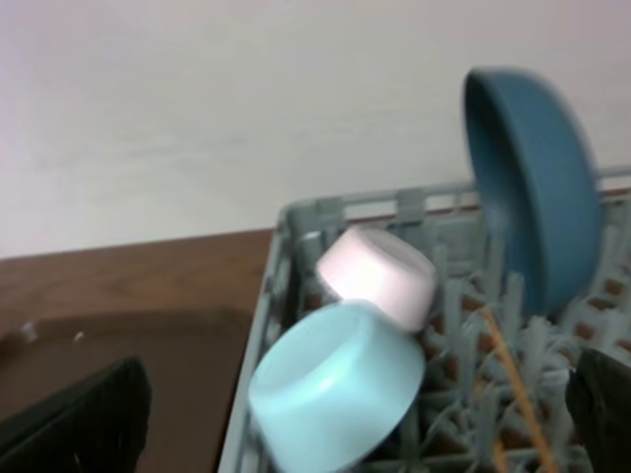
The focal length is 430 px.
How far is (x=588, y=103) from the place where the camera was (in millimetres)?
535

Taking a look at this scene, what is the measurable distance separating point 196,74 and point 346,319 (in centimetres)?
40.8

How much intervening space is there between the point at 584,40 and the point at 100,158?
0.65m

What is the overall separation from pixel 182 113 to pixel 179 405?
36.0cm

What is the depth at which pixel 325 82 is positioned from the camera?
540 mm

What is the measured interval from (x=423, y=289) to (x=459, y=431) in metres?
0.12

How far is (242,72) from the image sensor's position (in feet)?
1.77

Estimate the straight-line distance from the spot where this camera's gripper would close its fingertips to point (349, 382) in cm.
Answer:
14.8

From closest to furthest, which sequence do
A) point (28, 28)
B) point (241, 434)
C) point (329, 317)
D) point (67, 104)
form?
point (241, 434) < point (329, 317) < point (28, 28) < point (67, 104)

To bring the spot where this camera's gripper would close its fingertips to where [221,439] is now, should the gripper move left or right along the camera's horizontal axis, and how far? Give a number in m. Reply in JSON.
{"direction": "left", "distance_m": 0.087}

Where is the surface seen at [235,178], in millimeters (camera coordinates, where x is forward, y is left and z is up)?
(619, 111, 83)

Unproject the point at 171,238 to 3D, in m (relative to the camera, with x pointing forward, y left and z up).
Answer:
(0.679, 0.220, -0.003)

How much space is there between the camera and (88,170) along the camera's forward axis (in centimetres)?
62.2

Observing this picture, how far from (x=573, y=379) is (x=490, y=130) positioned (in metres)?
0.33

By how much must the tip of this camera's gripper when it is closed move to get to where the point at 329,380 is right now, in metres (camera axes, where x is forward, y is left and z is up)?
(0.141, 0.000, -0.045)

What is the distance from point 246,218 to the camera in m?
0.65

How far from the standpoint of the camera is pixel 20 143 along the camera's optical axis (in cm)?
60.6

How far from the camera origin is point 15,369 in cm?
48.8

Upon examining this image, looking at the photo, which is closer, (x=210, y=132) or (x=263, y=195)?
(x=210, y=132)

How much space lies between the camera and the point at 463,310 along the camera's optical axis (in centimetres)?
43.7

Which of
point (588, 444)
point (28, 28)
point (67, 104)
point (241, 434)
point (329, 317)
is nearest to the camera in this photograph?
point (588, 444)

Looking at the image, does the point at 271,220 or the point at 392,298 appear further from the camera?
the point at 271,220

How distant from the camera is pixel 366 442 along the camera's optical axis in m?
0.23

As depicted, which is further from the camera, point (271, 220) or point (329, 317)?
point (271, 220)

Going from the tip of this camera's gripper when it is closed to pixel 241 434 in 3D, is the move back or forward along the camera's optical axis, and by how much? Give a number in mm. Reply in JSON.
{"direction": "forward", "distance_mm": 170}

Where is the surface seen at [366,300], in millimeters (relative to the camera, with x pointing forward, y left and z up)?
(351, -42, -53)

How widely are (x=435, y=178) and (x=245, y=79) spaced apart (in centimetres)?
29.1
